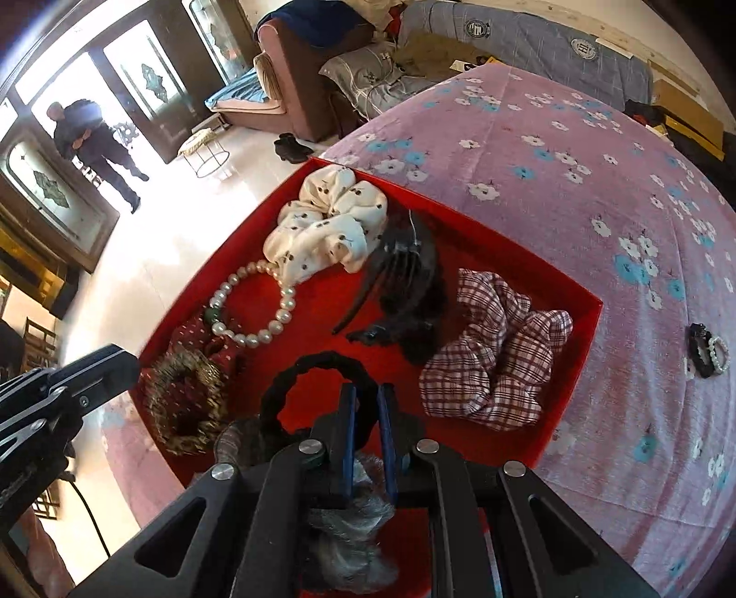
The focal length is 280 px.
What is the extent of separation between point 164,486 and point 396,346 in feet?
0.693

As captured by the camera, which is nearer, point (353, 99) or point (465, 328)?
point (465, 328)

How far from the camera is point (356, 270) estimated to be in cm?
17.9

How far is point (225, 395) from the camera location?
0.145 m

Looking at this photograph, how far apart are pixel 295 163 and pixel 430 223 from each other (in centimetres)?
170.1

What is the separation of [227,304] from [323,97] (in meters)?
1.692

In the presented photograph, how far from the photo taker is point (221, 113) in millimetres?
1945

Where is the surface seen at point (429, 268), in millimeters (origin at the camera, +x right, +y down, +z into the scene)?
(36, -27, 150)

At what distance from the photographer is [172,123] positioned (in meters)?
2.001

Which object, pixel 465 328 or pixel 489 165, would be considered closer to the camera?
pixel 465 328

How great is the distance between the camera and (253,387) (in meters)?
0.166

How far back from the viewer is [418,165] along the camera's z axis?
23.4 centimetres

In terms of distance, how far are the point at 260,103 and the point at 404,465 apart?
83.52 inches

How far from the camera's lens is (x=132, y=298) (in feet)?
4.631

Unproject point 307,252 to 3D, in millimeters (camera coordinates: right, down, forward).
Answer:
(-33, -38, 163)

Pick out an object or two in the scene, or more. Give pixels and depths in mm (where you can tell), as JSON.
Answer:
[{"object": "white scrunchie", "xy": [331, 216]}, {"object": "grey scrunchie", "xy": [354, 548]}, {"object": "red tray", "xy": [570, 295], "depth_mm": 134}, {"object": "flowered cloth", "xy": [575, 152], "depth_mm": 217}, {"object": "black braided hair ring", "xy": [318, 368]}, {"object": "plaid scrunchie", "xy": [492, 364], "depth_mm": 128}]

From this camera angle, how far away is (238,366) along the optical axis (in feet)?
0.521
